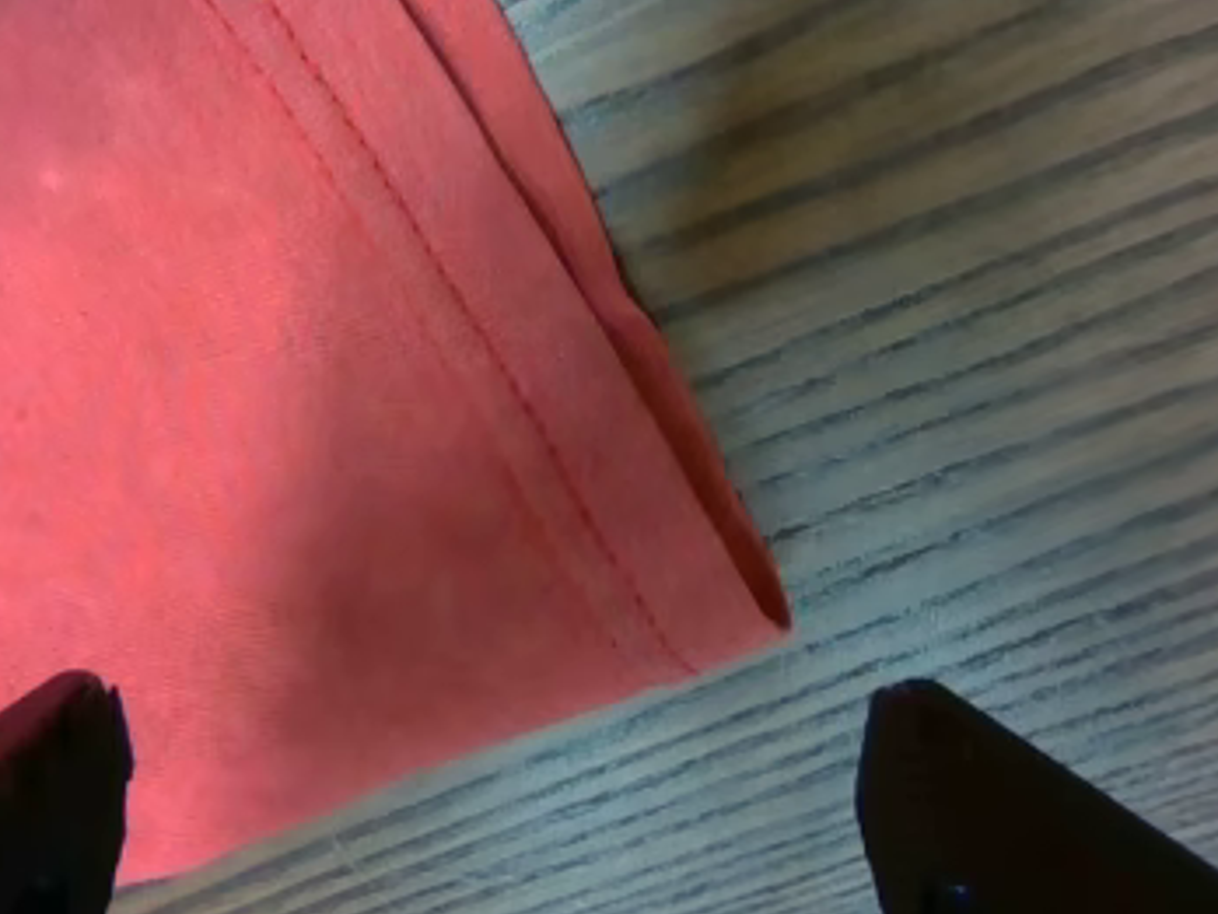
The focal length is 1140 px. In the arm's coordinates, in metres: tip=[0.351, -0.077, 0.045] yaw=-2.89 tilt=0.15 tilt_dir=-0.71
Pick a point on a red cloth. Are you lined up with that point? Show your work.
Red cloth: pixel (15, 323)
Where the gripper would land: (528, 471)
Error right in the picture ≈ -0.068 m
Error up in the picture ≈ 0.016 m
Picture right, in the arm's axes = (cos(yaw), sin(yaw)) = (cos(-2.89), sin(-2.89)) = (-0.969, -0.249)
Picture up, in the arm's axes = (-sin(yaw), cos(yaw)) = (0.249, -0.969)
Move = error right · picture right + error up · picture up = -0.068 · (-0.969, -0.249) + 0.016 · (0.249, -0.969) = (0.070, 0.001) m
Goal = tip + move = (0.351, -0.077) + (0.070, 0.001) = (0.421, -0.076) m
Distance to move = √(0.070² + 0.001²) = 0.070 m
Lined up (within 0.02 m)? 0.070 ≥ 0.02, so no
